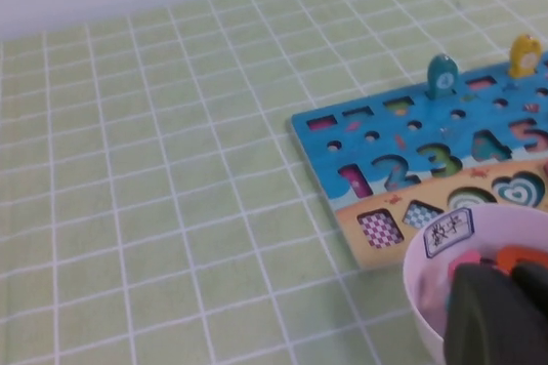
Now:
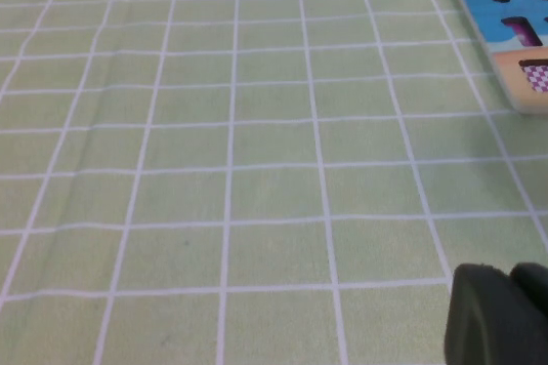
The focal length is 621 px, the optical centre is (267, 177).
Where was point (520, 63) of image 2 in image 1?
[358, 217]
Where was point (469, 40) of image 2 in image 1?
[316, 194]
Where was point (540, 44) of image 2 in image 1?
[371, 193]
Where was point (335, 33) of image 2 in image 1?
[204, 207]
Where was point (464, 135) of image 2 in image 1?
[325, 305]
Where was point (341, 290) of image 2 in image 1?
out of view
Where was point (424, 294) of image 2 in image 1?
out of view
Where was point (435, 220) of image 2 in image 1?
out of view
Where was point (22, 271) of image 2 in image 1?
out of view
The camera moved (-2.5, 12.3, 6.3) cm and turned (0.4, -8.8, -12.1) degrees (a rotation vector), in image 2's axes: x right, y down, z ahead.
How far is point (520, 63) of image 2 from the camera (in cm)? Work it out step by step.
Same point in image 1: (358, 217)
Lens distortion: small
Corrected for the turn = (358, 217) rotated by (-0.4, 8.8, 12.1) degrees = (446, 252)
Parallax in y = 252 - 63 = 189 px
Pixels from centre = 252 - 177 = 75 px
Depth = (focal length * move down - pixels from centre * move ahead) / parallax = (621 * 12.3 - 75 * 6.3) / 189 = (7638.3 - 472.5) / 189 = 7165.8 / 189 = 37.9 cm
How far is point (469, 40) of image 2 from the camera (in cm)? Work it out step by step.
Same point in image 1: (316, 194)
Lens distortion: small
Corrected for the turn = (316, 194) rotated by (-0.4, 8.8, 12.1) degrees = (408, 219)
Parallax in y = 219 - 40 = 179 px
Pixels from centre = 219 - 177 = 42 px
Depth = (focal length * move down - pixels from centre * move ahead) / parallax = (621 * 12.3 - 42 * 6.3) / 179 = (7638.3 - 264.6) / 179 = 7373.7 / 179 = 41.2 cm
